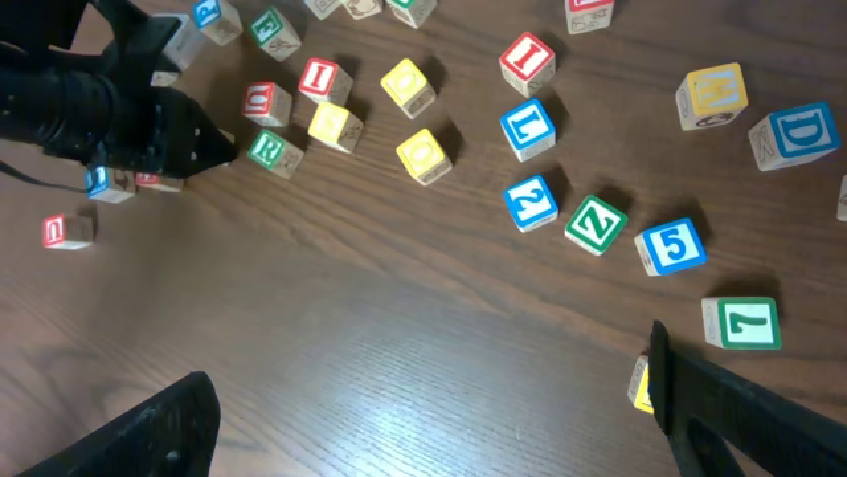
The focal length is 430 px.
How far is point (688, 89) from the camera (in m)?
0.279
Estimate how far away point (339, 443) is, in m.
0.354
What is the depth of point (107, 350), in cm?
44.4
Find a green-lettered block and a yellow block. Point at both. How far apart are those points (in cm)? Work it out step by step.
Green-lettered block: at (598, 220), depth ≈ 28.5 cm
Yellow block: at (716, 84), depth ≈ 27.3 cm
Gap in the image plane ≈ 11.3 cm
Depth gap = 28.5 - 27.3 = 1.2 cm
Total distance = √(gap in the image plane² + depth gap²) = √(11.3² + 1.2²) = 11.4 cm
